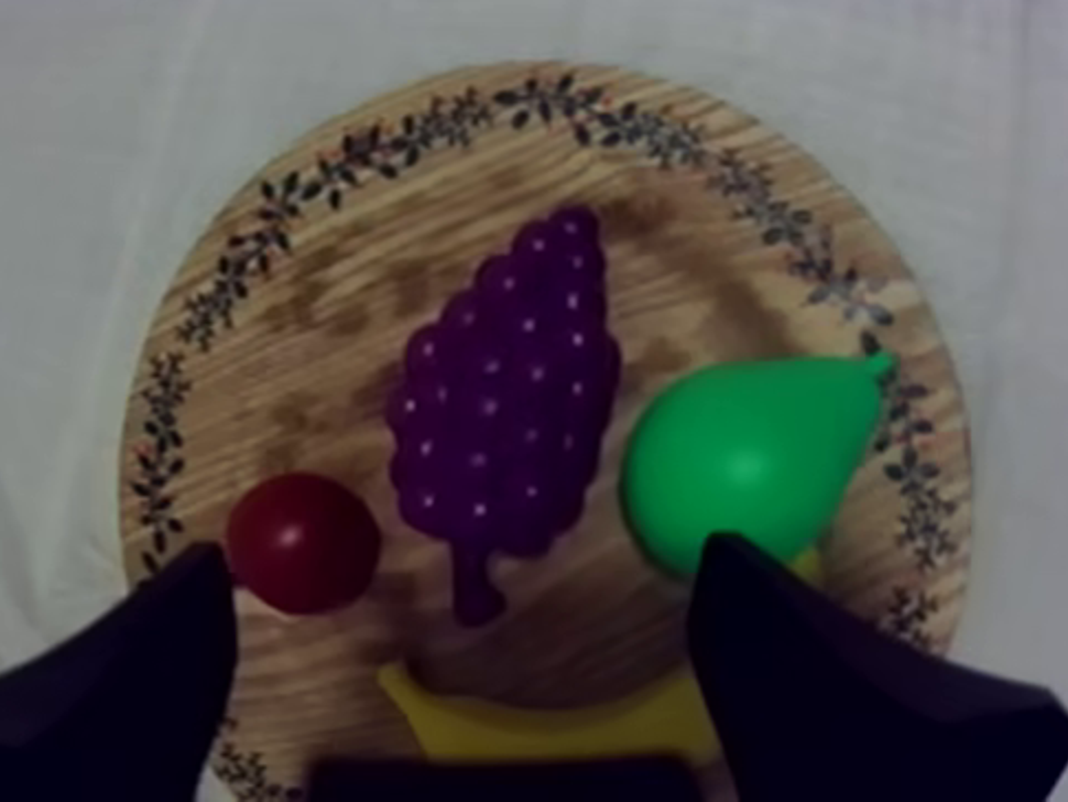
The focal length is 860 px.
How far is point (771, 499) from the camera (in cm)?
22.5
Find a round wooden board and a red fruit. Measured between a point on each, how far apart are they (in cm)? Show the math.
Round wooden board: pixel (758, 272), depth ≈ 27.7 cm
Red fruit: pixel (300, 525), depth ≈ 28.2 cm
Offset across the image ≈ 17.8 cm
Depth offset = 28.2 − 27.7 = 0.5 cm
Distance = √(offset across the image² + depth offset²) = √(17.8² + 0.5²) = 17.8 cm
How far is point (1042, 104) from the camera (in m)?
0.253
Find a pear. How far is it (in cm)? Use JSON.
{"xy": [747, 441], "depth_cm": 22.6}
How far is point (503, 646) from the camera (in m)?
0.301
